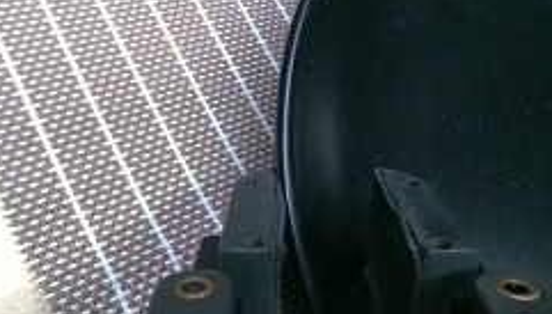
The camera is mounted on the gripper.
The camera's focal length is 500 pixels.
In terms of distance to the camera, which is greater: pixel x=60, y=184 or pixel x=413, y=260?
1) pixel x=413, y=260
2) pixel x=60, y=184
2
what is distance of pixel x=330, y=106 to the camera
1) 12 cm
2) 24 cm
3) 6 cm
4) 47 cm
1
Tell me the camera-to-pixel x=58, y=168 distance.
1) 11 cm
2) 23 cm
1
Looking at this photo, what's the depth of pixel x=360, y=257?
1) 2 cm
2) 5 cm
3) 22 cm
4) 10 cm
4
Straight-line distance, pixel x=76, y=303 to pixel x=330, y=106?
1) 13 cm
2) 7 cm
2
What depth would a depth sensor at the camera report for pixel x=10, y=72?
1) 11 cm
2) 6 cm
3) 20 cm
1
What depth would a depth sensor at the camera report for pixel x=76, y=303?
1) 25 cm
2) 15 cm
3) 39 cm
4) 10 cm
4
